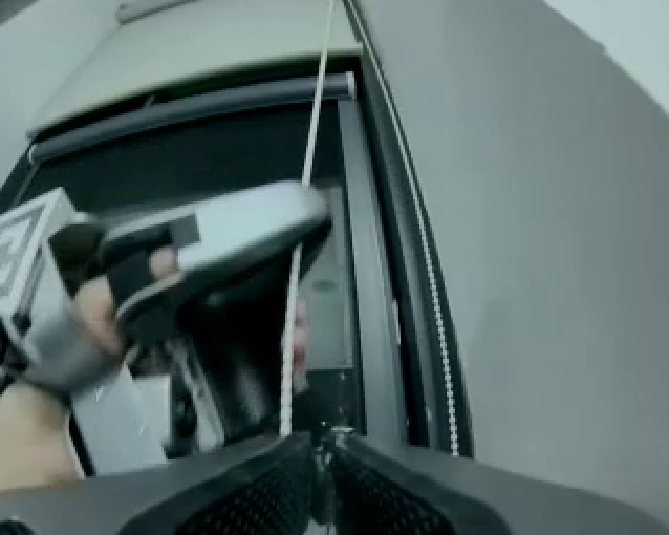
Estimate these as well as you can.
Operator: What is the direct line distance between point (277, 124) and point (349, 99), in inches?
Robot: About 4.8 in.
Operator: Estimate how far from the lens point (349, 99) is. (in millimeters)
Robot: About 474 mm.
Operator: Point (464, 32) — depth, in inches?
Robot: About 6.9 in.
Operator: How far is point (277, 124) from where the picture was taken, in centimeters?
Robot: About 46.4 cm.
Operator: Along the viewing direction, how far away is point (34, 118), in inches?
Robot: About 21.6 in.
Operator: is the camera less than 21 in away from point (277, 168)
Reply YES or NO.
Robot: YES.
